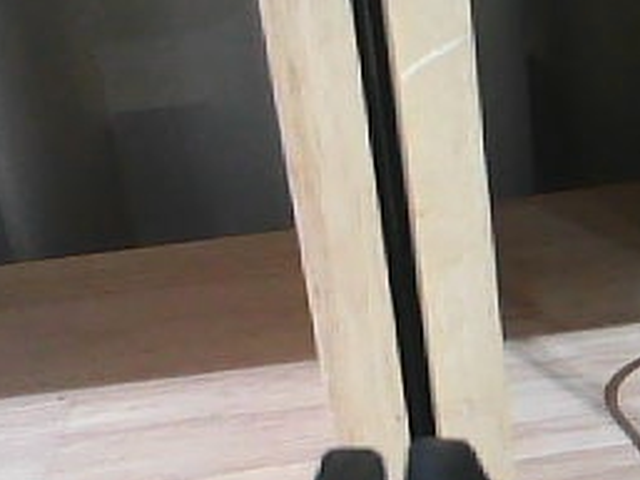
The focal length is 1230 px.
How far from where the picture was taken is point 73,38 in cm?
64.1

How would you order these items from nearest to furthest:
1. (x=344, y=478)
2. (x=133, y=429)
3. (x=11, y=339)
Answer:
(x=344, y=478), (x=133, y=429), (x=11, y=339)

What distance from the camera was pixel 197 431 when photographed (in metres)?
0.446

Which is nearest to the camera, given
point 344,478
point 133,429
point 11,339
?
point 344,478

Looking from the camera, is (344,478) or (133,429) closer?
(344,478)

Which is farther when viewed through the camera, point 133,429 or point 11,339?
point 11,339

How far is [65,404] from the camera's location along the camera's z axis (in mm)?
476

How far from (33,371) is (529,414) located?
202mm

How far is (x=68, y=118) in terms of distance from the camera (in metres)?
0.658

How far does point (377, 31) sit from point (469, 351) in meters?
0.077

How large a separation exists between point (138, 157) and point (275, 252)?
5.15 inches

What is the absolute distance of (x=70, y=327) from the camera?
0.536m

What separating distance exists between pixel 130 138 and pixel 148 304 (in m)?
0.150

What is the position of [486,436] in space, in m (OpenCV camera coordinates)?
(0.039, 0.046, 0.288)

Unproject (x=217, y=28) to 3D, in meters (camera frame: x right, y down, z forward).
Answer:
(-0.053, -0.110, 0.642)

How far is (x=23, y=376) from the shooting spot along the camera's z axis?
1.647ft

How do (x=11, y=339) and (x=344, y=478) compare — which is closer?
(x=344, y=478)

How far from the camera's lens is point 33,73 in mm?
646

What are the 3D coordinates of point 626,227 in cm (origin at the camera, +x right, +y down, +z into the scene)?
(13.7, -0.5, 54.5)

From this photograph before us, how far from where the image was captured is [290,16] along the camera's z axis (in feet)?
0.794

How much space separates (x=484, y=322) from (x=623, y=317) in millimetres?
214

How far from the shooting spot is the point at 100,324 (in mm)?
531

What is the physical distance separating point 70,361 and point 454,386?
261 millimetres
